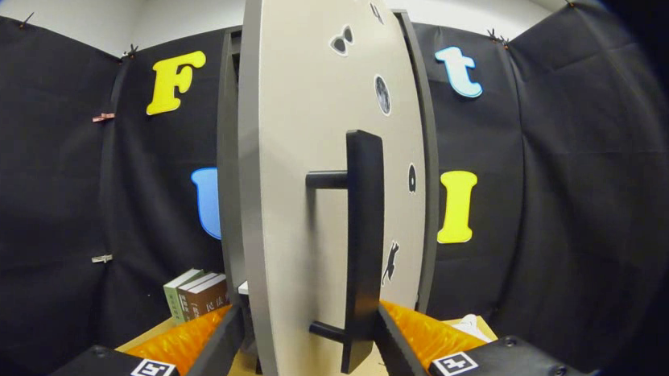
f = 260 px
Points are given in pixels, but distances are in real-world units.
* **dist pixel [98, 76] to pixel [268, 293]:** 130.0 centimetres
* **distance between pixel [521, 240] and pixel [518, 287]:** 23.5 centimetres
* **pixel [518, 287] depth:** 84.6 centimetres
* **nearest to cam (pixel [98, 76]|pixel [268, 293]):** Pixel [268, 293]
